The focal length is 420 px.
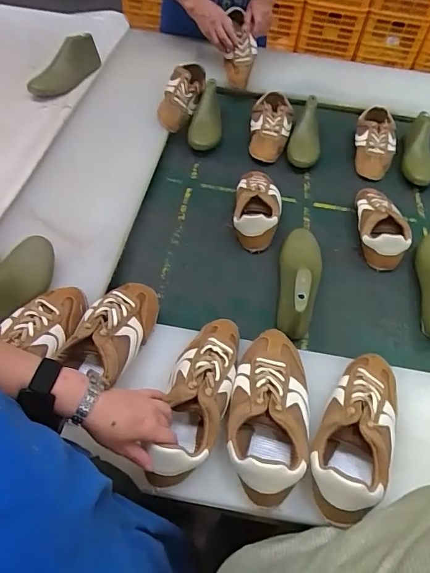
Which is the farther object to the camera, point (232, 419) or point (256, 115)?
point (256, 115)

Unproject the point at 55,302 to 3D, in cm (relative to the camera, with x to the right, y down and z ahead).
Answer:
(-24.3, 2.5, 64.0)

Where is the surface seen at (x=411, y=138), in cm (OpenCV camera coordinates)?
(50.4, -38.2, 107.6)

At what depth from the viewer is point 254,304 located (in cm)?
75.5

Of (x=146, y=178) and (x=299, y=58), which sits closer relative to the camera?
(x=146, y=178)

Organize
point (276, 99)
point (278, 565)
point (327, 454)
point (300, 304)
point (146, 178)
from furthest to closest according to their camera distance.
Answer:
point (276, 99)
point (146, 178)
point (300, 304)
point (327, 454)
point (278, 565)

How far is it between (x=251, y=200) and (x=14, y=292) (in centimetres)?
47.8

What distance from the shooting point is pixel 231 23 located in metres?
1.09

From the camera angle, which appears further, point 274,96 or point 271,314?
point 274,96

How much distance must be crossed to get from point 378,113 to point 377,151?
0.14 m

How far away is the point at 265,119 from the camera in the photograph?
1.06m

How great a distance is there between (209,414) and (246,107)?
89.9 centimetres

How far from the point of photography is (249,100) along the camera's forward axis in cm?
118.1

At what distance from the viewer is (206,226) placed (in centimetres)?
88.8

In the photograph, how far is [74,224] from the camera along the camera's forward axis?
0.80 meters

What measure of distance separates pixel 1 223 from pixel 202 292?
0.40 metres

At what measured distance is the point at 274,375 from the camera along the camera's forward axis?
0.60 m

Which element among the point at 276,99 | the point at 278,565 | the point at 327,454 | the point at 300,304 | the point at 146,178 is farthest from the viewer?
the point at 276,99

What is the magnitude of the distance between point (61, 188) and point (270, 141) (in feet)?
1.67

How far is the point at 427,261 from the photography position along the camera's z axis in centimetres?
80.5

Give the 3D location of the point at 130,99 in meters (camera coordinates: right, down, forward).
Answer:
(-0.208, -0.462, 1.035)

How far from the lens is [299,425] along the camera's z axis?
1.788 feet

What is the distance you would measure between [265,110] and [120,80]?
37.9 centimetres
